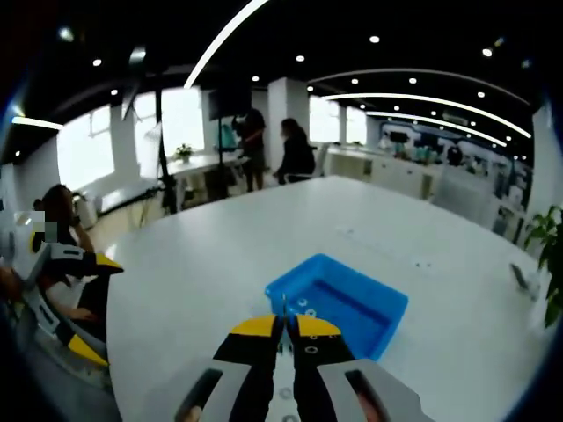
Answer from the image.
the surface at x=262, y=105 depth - 3.9 m.
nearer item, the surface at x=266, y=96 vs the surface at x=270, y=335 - The surface at x=270, y=335.
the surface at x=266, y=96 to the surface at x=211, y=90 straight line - 1.4 m.
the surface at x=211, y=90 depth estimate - 3.2 m.
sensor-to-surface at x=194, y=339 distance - 0.2 m.
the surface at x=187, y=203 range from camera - 2.2 m.
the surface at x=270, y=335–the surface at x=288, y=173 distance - 1.8 m.
